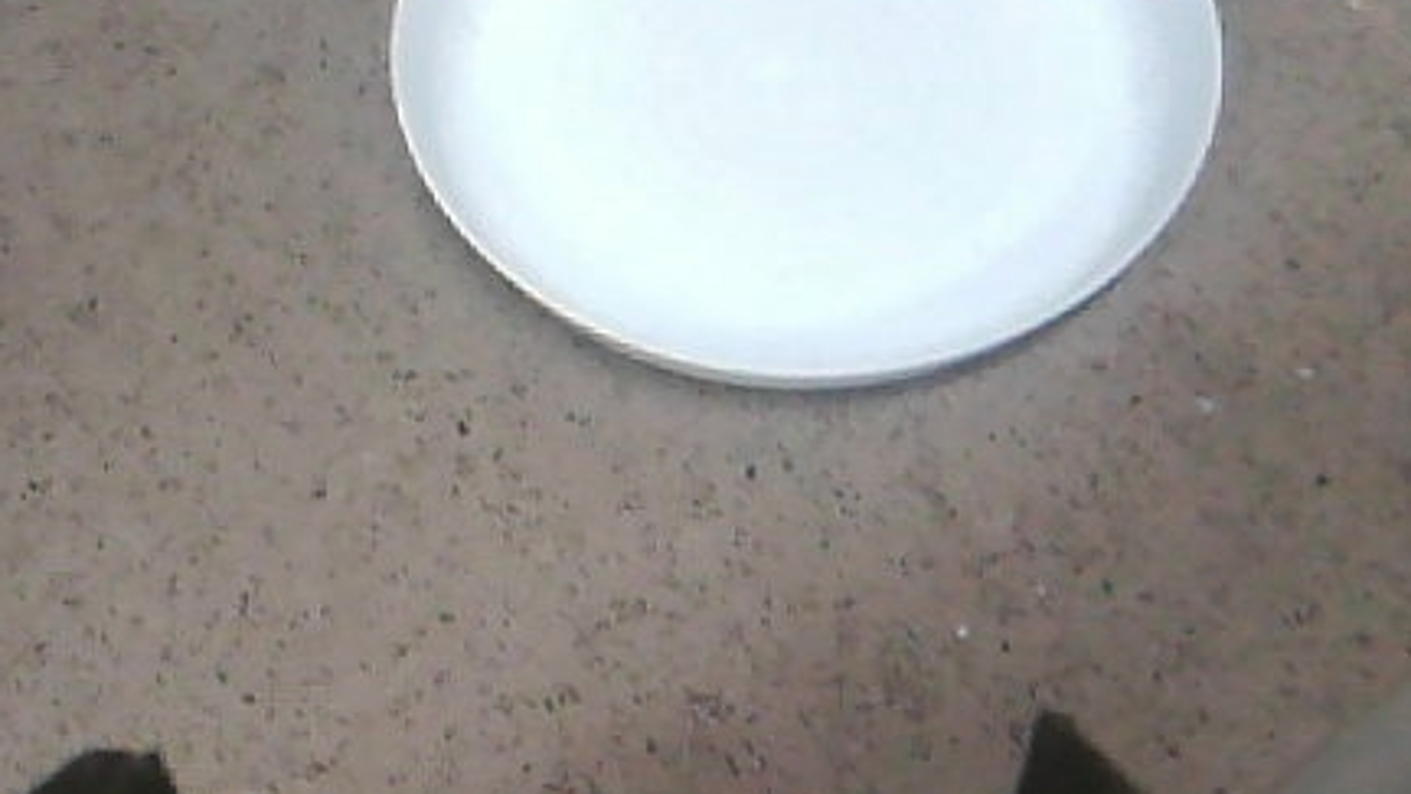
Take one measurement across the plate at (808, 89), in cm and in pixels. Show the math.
True span ≈ 18.0 cm
Edge pixels: (393, 89), (1219, 89)
Span in pixels = 1219 - 393 = 826 px
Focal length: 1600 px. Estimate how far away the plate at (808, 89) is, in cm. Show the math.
Depth = focal length * true span / span in pixels = 1600 * 18.0 / 826 = 34.9 cm
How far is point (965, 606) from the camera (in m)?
0.318
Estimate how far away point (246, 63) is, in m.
0.388
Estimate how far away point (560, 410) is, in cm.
34.1
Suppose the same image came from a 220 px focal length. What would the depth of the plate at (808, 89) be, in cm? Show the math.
Depth = focal length * true span / span in pixels = 220 * 18.0 / 826 = 4.8 cm
